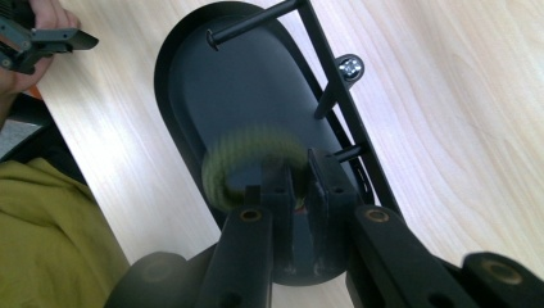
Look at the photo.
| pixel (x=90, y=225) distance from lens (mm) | 364 |
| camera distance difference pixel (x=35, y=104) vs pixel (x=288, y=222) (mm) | 403 |
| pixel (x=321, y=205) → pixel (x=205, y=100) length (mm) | 251 |
